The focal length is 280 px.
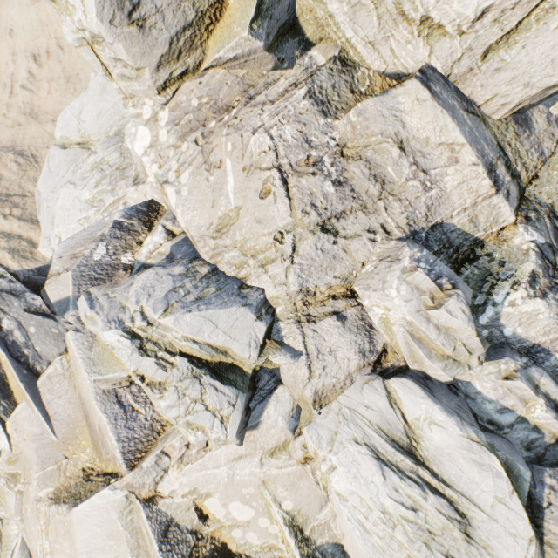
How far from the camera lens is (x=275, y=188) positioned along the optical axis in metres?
8.65

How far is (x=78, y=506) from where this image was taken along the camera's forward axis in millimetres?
8914

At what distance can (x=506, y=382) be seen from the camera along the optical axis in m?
7.91

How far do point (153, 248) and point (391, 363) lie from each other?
8.85 meters

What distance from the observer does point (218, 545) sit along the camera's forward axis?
8836 millimetres

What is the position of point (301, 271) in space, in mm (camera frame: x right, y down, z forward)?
(682, -227, 8562)

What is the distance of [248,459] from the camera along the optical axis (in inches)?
350

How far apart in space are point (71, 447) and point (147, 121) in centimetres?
1175

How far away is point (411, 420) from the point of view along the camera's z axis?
8.07 m

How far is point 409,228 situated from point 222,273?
20.2 ft

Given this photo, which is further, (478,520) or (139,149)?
(139,149)

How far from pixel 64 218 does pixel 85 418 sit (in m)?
10.5

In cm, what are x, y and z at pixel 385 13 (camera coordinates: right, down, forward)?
(300, -746, 784)

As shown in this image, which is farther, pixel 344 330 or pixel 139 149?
pixel 139 149

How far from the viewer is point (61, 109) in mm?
24594

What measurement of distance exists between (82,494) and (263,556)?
616 cm

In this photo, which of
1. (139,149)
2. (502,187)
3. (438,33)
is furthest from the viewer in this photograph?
(139,149)

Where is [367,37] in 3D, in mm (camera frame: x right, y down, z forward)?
(2649, -7242, 8352)

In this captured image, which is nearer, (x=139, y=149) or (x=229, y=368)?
(x=229, y=368)

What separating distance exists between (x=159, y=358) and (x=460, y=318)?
837 centimetres

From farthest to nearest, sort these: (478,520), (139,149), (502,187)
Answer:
1. (139,149)
2. (502,187)
3. (478,520)

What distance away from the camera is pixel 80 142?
1617cm

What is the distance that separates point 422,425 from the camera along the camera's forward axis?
7926mm
